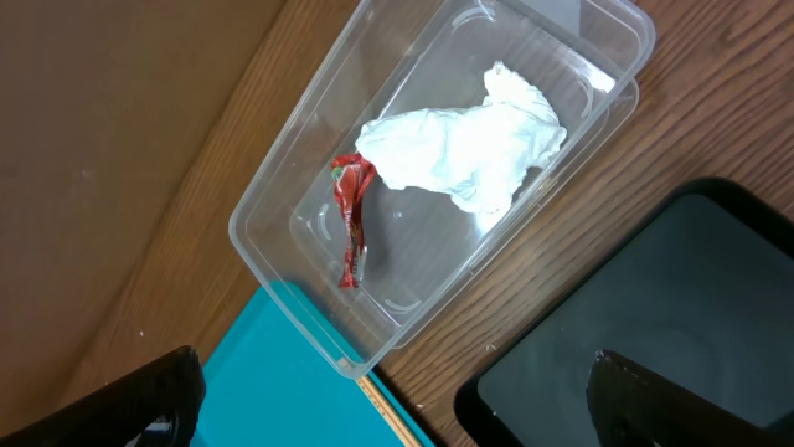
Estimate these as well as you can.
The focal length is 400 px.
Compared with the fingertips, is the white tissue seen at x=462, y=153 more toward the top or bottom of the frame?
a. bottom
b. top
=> b. top
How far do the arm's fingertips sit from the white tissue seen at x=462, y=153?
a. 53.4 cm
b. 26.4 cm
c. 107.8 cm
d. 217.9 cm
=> b. 26.4 cm
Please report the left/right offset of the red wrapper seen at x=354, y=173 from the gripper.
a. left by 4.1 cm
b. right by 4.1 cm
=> a. left by 4.1 cm
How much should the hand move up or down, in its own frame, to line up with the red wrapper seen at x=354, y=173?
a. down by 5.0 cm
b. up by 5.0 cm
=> a. down by 5.0 cm
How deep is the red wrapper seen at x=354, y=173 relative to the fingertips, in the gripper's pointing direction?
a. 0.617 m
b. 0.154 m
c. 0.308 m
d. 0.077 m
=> c. 0.308 m
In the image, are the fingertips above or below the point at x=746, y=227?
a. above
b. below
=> b. below
